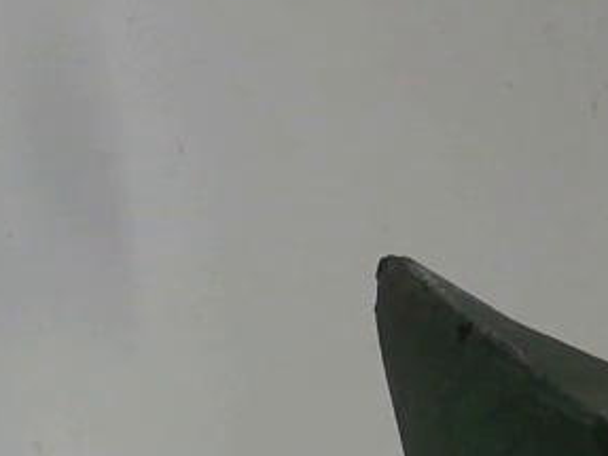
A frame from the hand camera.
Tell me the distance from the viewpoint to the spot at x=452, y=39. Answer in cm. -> 36.7 cm
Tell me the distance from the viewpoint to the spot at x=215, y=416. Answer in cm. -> 33.1 cm
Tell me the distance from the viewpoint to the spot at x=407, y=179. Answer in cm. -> 36.1 cm
